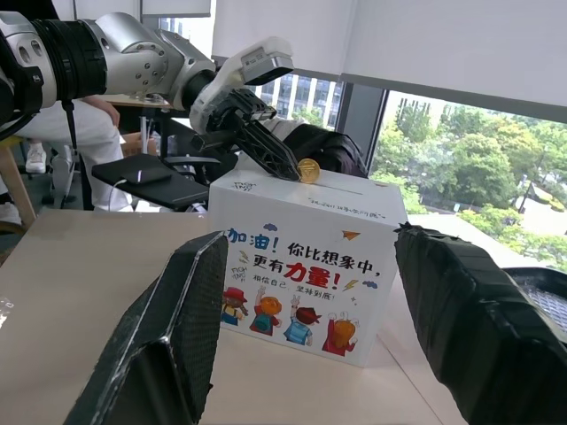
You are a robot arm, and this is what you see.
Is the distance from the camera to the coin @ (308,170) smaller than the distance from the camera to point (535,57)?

yes

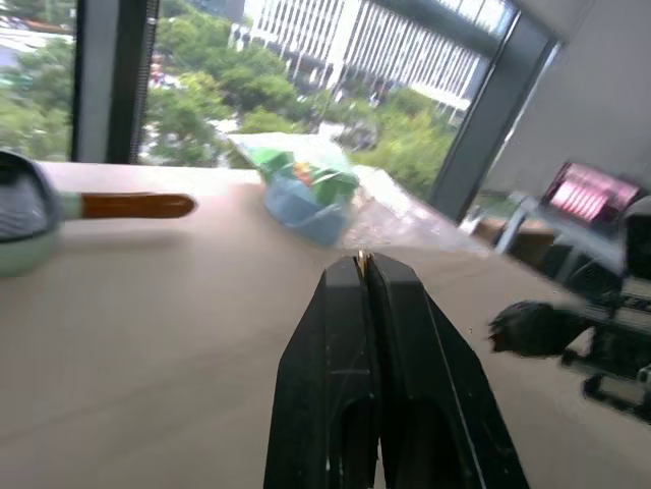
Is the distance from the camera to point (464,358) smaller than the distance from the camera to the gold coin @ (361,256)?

yes

